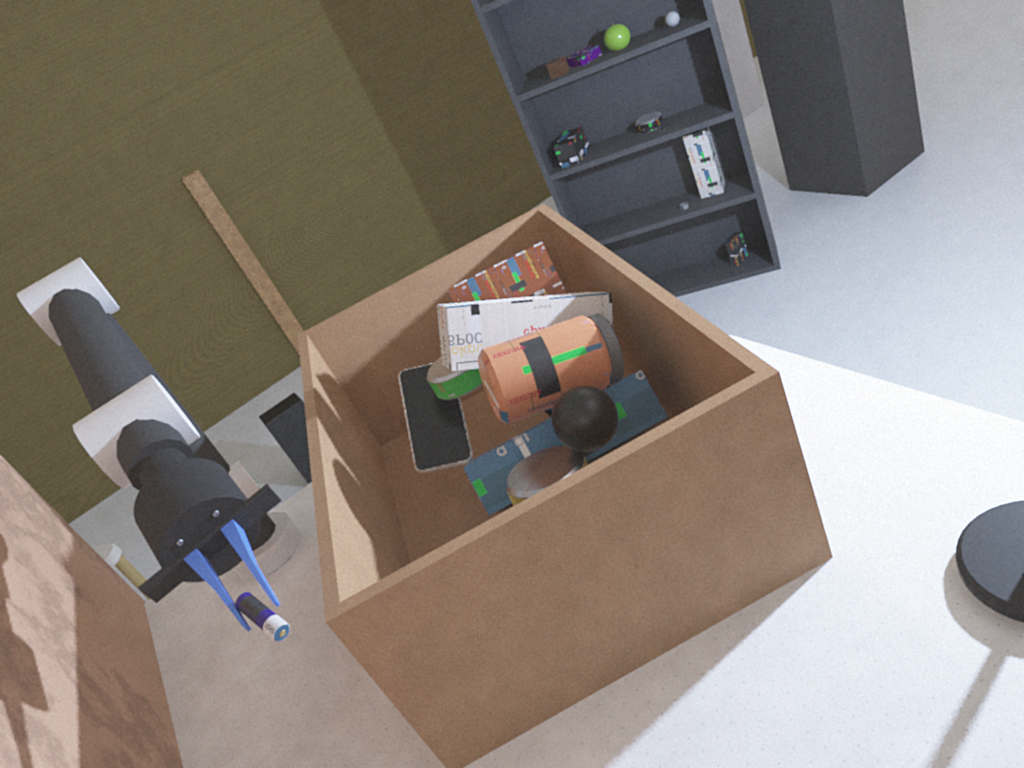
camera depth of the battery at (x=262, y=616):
56.4cm
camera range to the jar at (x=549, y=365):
79.6cm
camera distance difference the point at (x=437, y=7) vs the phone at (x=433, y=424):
242.6cm
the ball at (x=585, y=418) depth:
74.8cm
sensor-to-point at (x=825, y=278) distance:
239.7cm
